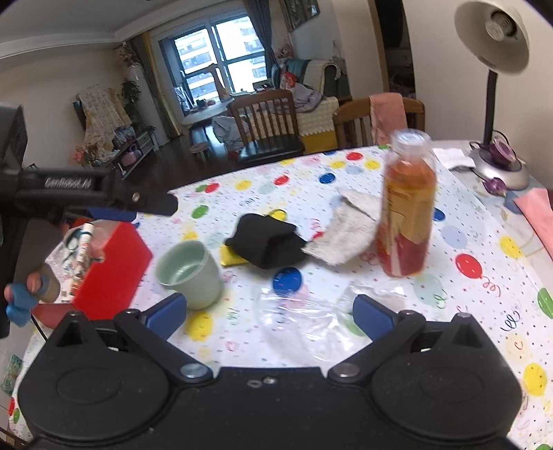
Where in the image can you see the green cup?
(188, 273)

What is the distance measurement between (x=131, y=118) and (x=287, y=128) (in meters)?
3.377

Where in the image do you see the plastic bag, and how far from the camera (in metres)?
(297, 318), 0.313 metres

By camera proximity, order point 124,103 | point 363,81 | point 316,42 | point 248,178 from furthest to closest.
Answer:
point 124,103 > point 316,42 > point 363,81 > point 248,178

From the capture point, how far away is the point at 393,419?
1.45 inches

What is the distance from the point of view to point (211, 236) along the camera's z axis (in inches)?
19.32

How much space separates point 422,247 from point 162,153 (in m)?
4.434

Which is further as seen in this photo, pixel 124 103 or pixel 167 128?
pixel 167 128

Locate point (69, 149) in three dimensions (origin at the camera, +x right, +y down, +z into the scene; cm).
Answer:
(-252.6, -109.1, 236.1)

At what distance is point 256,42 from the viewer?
377.6cm

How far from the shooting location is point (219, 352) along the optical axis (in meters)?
0.299

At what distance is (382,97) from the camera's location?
0.902 metres

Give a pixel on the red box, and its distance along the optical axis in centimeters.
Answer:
(111, 270), 36.7 centimeters

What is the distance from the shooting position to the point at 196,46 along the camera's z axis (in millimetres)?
3765

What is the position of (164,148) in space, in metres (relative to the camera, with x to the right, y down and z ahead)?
(-1.924, -1.582, 4.169)

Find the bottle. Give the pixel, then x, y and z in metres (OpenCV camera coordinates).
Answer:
(406, 211), at (0.146, -0.027, 0.251)

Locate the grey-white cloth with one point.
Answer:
(345, 230)

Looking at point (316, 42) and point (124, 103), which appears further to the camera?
point (124, 103)

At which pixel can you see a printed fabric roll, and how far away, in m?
(78, 256), 0.355 m

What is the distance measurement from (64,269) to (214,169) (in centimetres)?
245.3

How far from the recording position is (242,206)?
54.6 cm

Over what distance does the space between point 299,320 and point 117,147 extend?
399.8 cm

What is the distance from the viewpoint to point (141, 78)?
3615 millimetres
